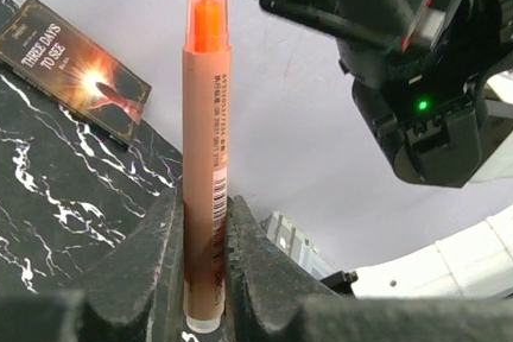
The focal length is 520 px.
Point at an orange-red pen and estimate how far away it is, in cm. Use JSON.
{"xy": [207, 127], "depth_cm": 11.4}
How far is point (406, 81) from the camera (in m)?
0.267
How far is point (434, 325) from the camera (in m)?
0.033
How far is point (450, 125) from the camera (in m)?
0.257
